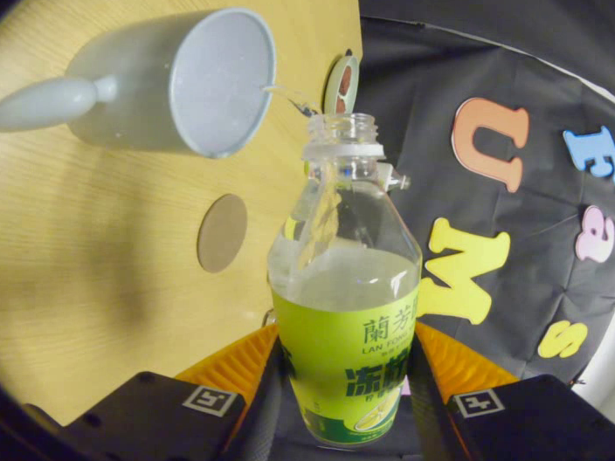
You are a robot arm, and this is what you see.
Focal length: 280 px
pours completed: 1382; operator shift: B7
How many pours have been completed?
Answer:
1382 pours have been completed.
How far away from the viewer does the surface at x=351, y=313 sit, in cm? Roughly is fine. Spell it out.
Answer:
Nine centimetres.
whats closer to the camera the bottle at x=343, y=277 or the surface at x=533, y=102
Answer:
The bottle at x=343, y=277.
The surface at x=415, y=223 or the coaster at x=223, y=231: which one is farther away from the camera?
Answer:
The surface at x=415, y=223.
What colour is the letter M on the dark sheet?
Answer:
Yellow
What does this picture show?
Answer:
A gripper holds an uncapped plastic bottle with a green label near a pale mug on a wooden surface, with colourful letters on a dark sheet to the side.
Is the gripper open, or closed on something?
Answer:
Closed on something
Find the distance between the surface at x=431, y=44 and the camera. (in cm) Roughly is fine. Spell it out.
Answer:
Sixty-nine centimetres.
